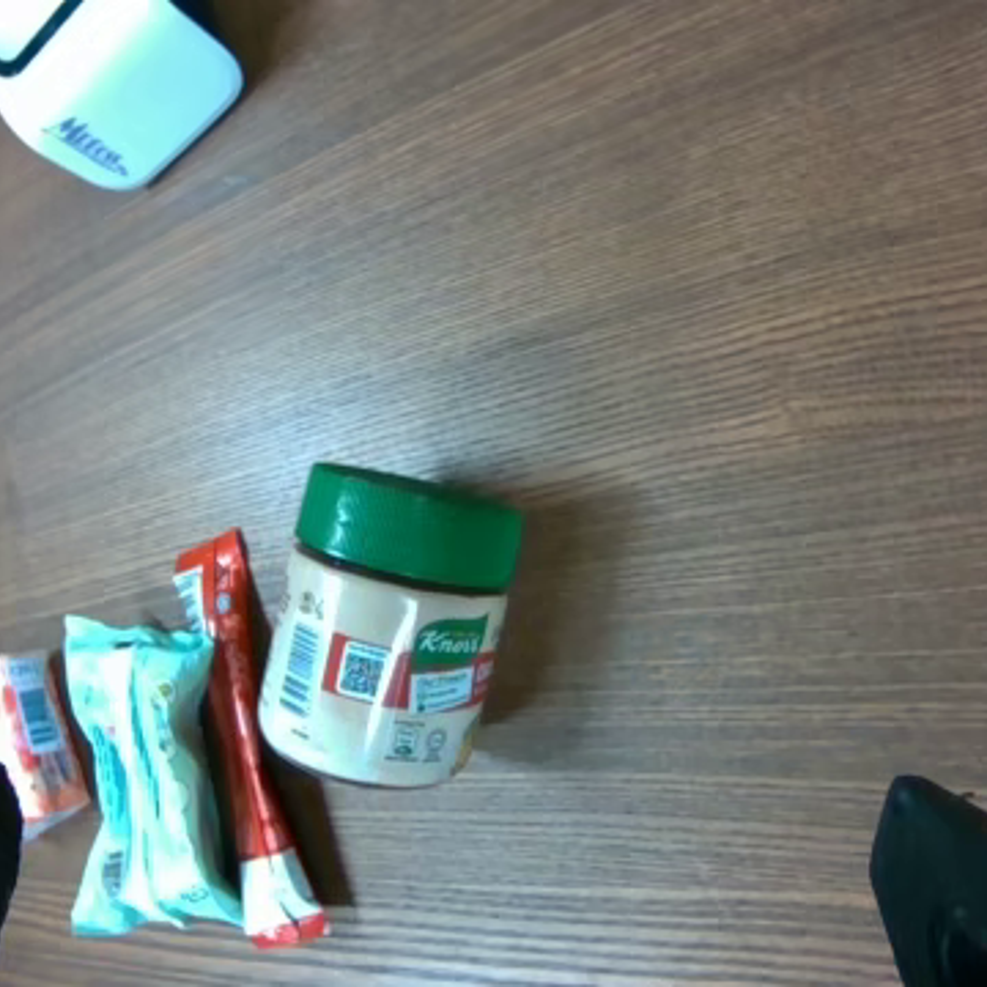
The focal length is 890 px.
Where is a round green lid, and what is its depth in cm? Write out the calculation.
Pixel: (396, 525)
Edges: (303, 507), (516, 550)
Apparent size = sqrt((516 - 303)^2 + (550 - 507)^2) = 217 px
Physical size: about 6.1 cm
Depth = focal length * physical size / apparent size = 890 * 6.1 / 217 = 25.0 cm
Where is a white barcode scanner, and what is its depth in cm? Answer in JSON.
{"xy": [111, 78], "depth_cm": 34.1}
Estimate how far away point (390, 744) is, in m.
0.243
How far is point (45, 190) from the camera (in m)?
0.440
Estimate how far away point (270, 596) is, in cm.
34.5
